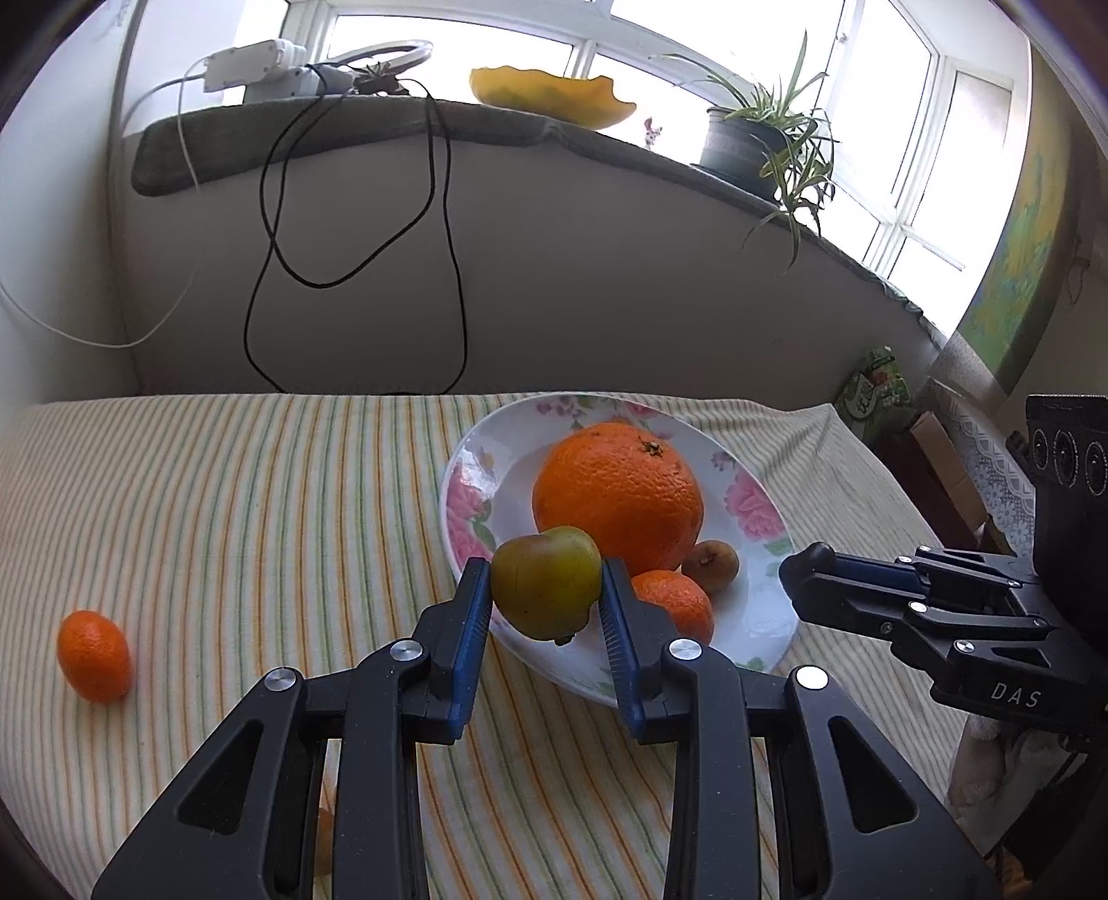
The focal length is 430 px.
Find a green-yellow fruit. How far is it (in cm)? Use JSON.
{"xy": [548, 590], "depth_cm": 10.7}
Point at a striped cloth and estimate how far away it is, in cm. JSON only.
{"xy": [243, 499], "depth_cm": 16.8}
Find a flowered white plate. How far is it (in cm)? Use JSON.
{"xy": [478, 478], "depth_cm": 18.7}
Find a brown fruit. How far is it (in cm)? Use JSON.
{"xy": [712, 565], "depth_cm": 18.4}
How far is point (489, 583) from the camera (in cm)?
11.2
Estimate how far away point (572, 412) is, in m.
0.239
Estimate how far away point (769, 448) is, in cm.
31.6
